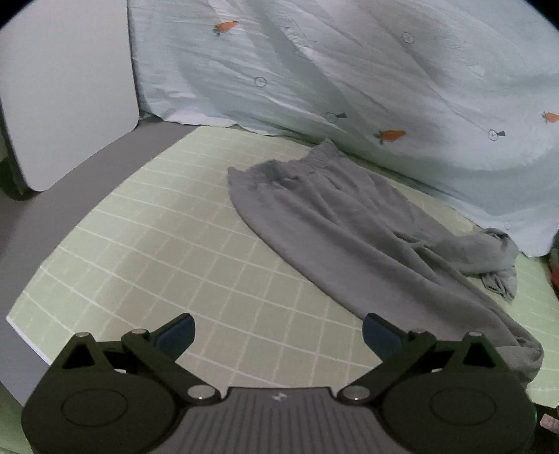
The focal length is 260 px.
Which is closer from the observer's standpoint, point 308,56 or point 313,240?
point 313,240

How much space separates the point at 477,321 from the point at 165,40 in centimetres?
91.9

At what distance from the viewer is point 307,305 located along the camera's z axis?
11.75 inches

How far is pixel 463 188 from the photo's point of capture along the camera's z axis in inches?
22.70

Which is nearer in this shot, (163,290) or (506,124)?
(163,290)

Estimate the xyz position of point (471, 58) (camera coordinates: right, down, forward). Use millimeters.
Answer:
(413, -393, 382)

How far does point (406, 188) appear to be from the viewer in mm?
598

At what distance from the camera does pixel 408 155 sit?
0.564 m

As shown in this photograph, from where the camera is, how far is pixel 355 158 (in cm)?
63.0

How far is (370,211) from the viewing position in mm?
474

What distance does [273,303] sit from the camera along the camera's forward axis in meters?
0.299

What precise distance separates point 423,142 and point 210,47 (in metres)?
0.574

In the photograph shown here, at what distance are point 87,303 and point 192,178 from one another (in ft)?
0.958

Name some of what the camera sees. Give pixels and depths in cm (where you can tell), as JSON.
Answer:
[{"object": "flat grey board", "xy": [68, 87]}, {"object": "grey sweatpants", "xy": [349, 227], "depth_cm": 41.7}, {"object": "bare green checked mat", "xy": [167, 245], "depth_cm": 34.7}]

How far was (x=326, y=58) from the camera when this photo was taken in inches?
19.22

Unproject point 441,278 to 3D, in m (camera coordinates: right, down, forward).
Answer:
(0.253, 0.076, 0.356)

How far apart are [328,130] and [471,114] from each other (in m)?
0.353
